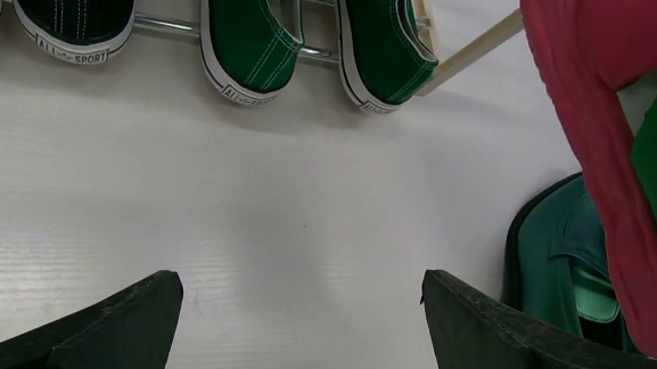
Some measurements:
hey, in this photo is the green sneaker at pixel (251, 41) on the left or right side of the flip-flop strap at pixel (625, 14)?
left
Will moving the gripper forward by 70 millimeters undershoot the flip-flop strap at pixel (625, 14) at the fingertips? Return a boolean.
True
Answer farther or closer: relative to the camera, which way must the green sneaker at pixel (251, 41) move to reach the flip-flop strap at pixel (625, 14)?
closer
